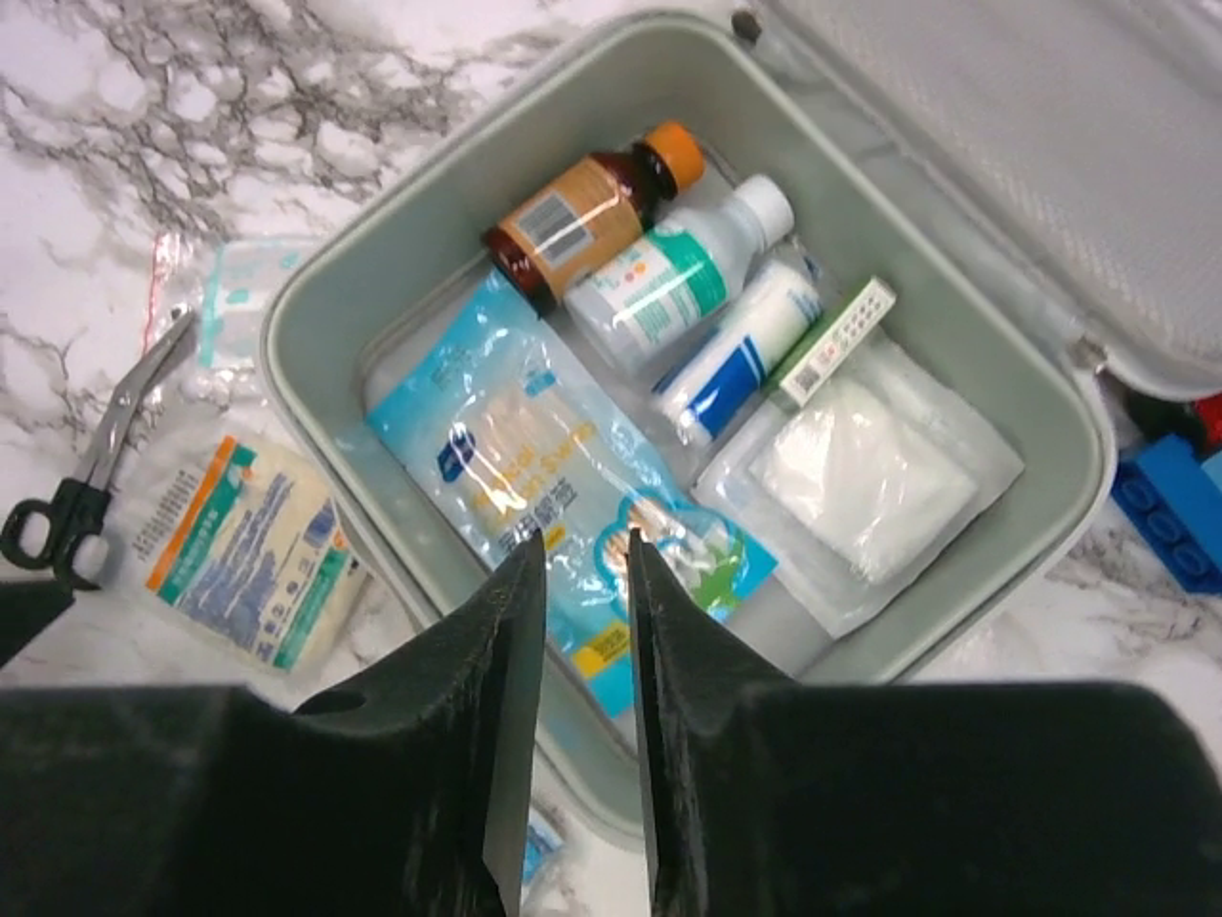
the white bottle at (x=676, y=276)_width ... 4 centimetres.
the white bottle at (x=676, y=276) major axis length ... 10 centimetres.
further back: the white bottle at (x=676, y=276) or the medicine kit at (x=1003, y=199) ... The white bottle.
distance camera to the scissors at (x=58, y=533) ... 36 centimetres.
